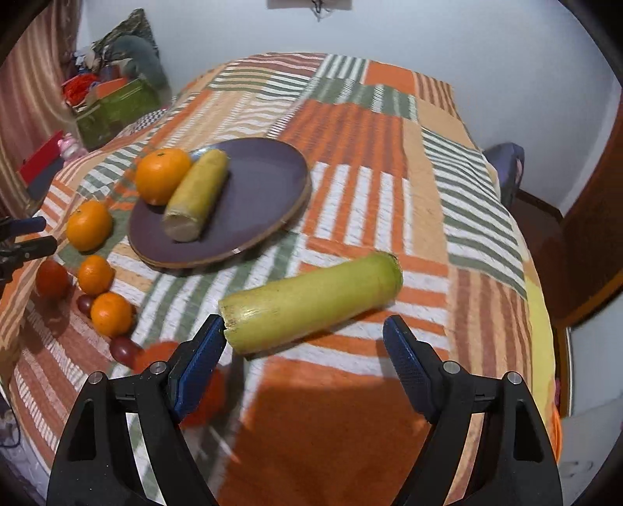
**How far does the camera sit from pixel x=392, y=412?**
Roughly 10.8 centimetres from the viewpoint.

**How much farther than pixel x=485, y=315 is pixel x=284, y=183 from the camera?**
Approximately 6.9 centimetres.

**Check whether pixel x=232, y=258 lies at a greater depth than pixel x=306, y=391. Reply YES or NO.**
YES

**Can you tell if pixel x=192, y=327 is more than 7 centimetres away from the camera? Reply YES or NO.**
YES

**camera to pixel x=287, y=99 distance pls**
Pixel x=287, y=99 sits about 35.9 centimetres away.

